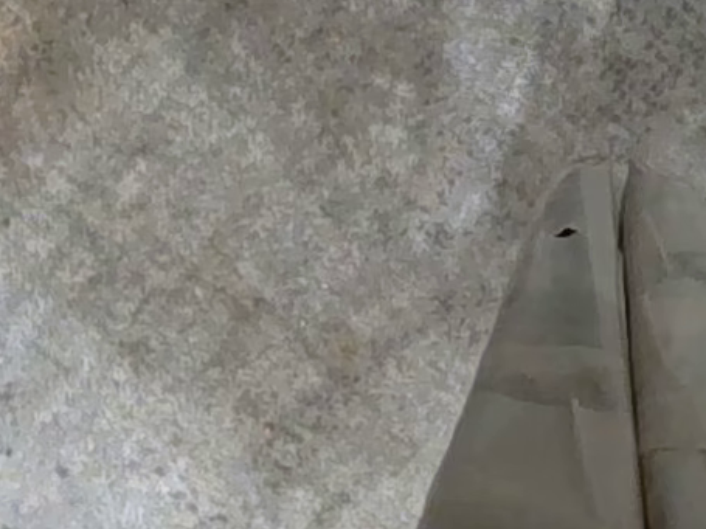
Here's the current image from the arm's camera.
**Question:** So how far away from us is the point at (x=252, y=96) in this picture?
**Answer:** 493 millimetres.

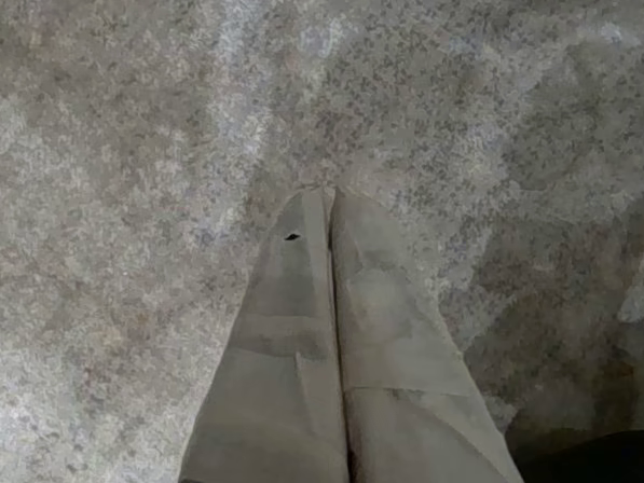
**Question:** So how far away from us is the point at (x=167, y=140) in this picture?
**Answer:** 468 millimetres.

